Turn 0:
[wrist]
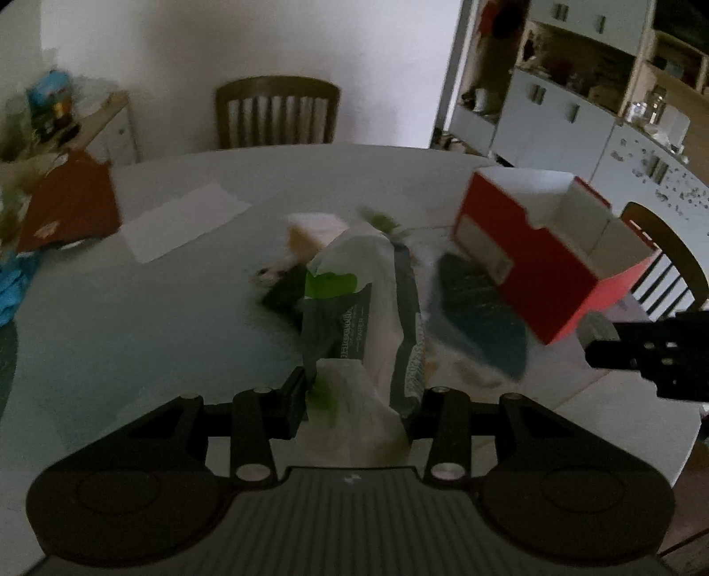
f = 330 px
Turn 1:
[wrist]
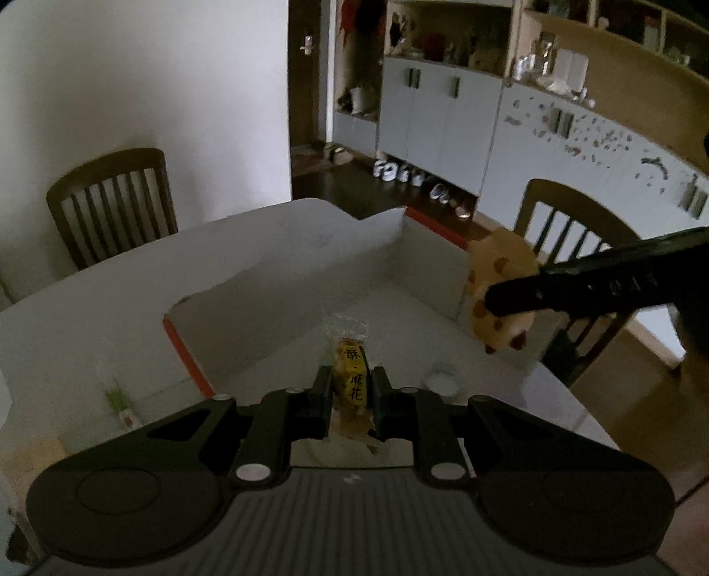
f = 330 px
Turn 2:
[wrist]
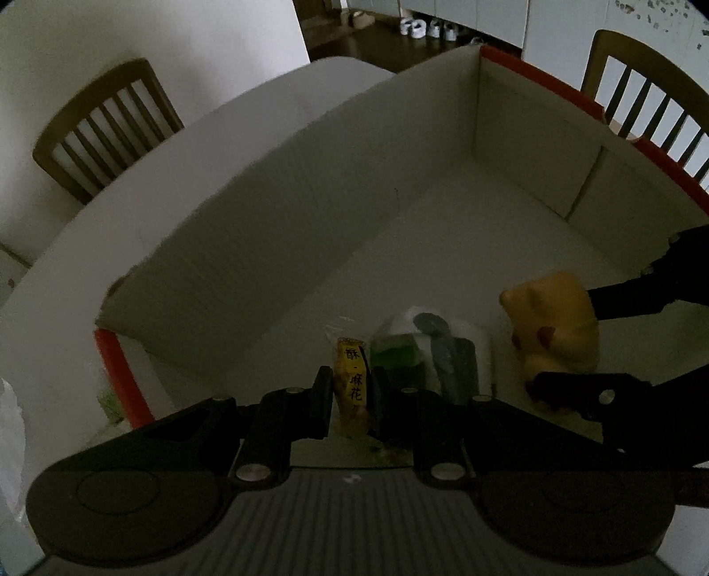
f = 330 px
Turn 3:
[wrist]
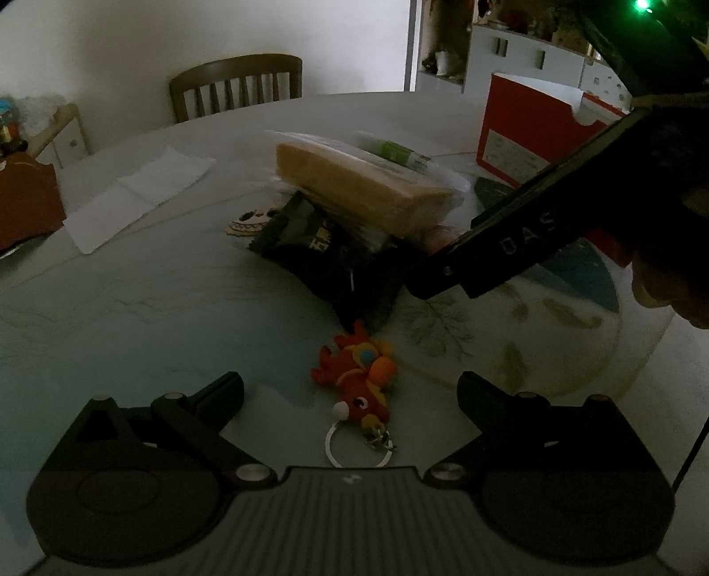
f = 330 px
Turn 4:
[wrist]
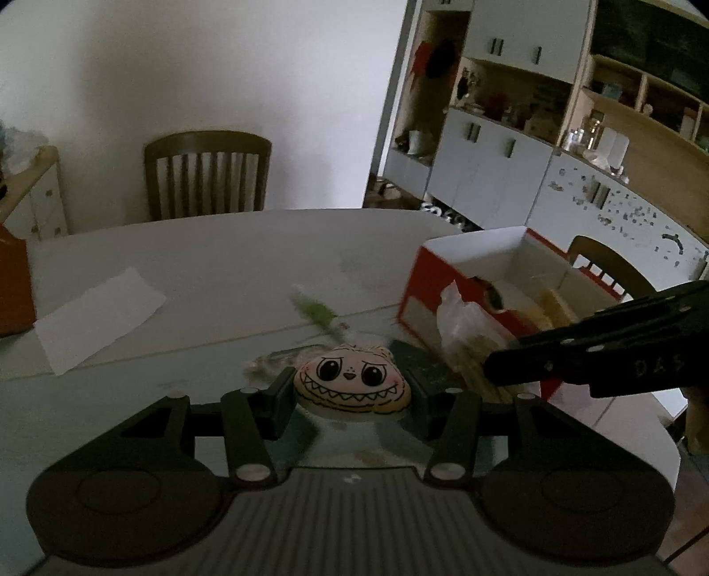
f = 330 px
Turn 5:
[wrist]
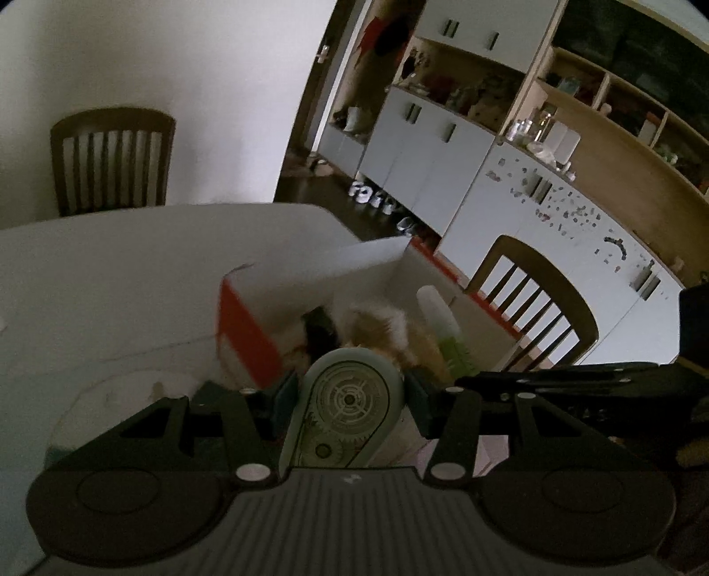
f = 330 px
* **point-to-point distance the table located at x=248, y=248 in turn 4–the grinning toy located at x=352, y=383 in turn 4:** 38.9 centimeters.
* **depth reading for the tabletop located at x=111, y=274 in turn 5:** 34.6 centimeters.
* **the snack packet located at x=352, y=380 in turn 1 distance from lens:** 13.6 centimeters.
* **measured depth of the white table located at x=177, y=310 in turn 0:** 29.9 centimeters.
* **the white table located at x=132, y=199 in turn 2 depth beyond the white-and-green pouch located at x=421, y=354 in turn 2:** 17.6 centimeters.
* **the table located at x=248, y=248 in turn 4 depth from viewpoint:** 46.8 centimeters.
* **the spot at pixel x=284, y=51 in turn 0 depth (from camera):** 92.1 centimeters.
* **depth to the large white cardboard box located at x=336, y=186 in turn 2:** 17.3 centimeters.
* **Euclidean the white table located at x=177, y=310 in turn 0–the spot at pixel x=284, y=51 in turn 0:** 107.4 centimeters.
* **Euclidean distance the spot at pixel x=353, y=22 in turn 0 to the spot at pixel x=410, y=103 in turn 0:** 44.2 centimeters.
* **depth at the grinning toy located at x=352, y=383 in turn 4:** 12.4 centimeters.
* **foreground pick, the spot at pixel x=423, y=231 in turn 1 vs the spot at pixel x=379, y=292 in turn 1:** The spot at pixel x=423, y=231 in turn 1.
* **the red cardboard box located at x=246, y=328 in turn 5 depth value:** 26.2 centimeters.
